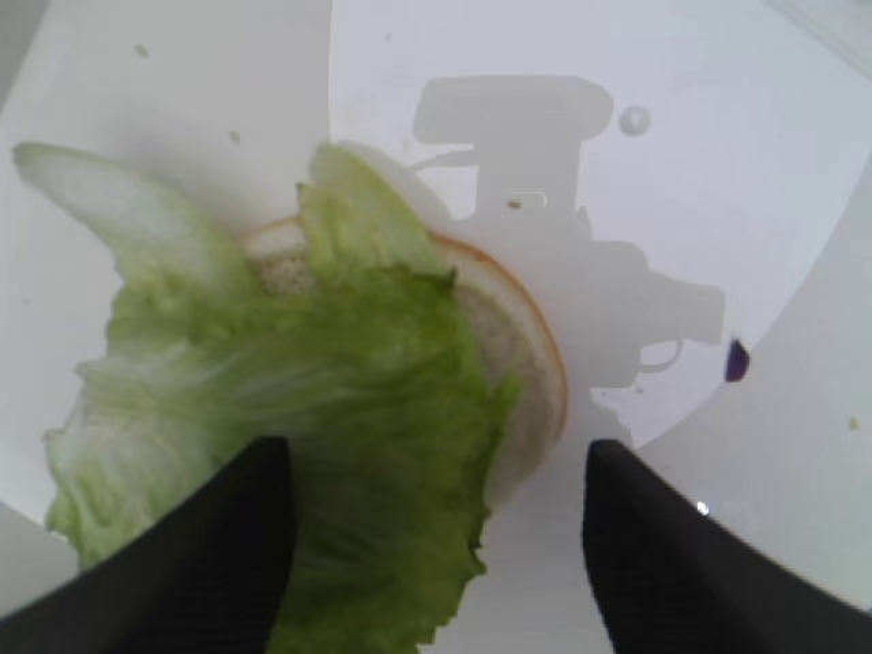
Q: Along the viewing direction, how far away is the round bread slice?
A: 0.137 m
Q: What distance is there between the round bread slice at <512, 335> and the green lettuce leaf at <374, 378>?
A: 0.032 m
